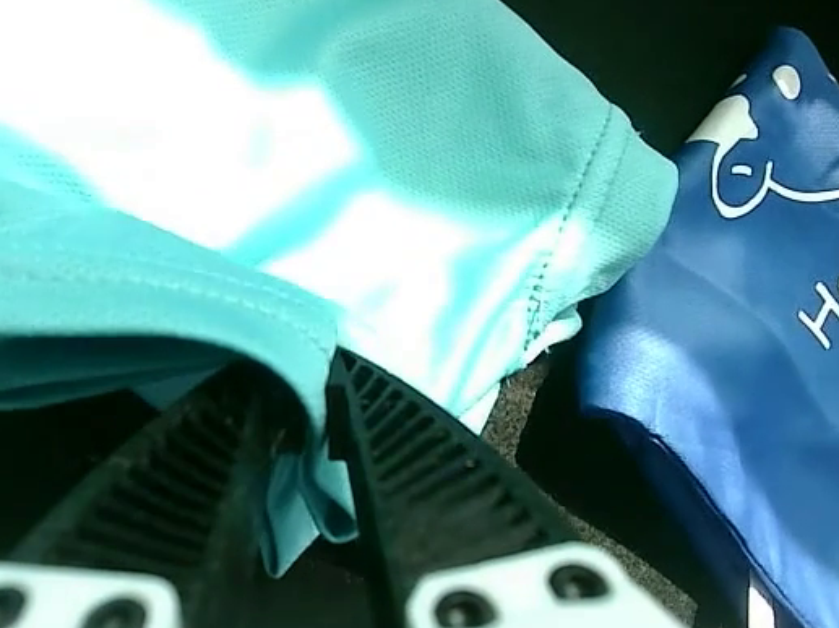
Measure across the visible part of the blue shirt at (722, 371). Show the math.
Actual span ≈ 14.0 cm
Endpoints: (722, 98), (722, 583)
Span in the image = 583 - 98 = 485 px
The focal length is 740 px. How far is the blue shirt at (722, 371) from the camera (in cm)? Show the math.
Distance = focal length · actual span / span in the image = 740 · 14.0 / 485 = 21.4 cm
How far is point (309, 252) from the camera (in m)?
0.170
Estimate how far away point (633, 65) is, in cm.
23.5
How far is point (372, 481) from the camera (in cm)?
9.5
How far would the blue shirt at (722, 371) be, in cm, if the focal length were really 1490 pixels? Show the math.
Distance = focal length · actual span / span in the image = 1490 · 14.0 / 485 = 43.0 cm
